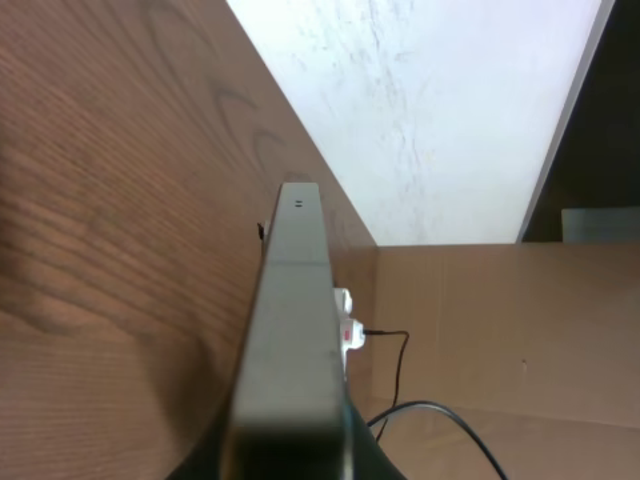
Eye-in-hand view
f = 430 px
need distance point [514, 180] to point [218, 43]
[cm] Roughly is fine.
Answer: ~61 centimeters
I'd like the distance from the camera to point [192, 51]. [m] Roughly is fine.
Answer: ~0.39 meters
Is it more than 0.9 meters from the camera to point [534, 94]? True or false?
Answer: false
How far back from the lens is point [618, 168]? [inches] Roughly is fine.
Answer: ~34 inches
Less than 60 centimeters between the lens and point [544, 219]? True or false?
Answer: false
